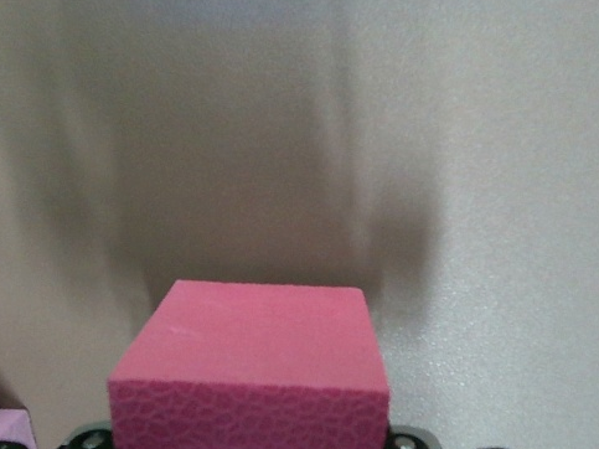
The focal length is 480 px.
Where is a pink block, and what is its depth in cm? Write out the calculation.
Position in the image: (248, 391)
Edges: (110, 403), (387, 403)
Size in the image = 387 - 110 = 277 px
Physical size ≈ 6.0 cm
Distance from the camera = focal length × physical size / size in the image = 480 × 6.0 / 277 = 10.4 cm
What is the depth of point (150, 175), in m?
0.164
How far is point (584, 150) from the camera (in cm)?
14.5
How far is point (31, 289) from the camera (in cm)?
18.1
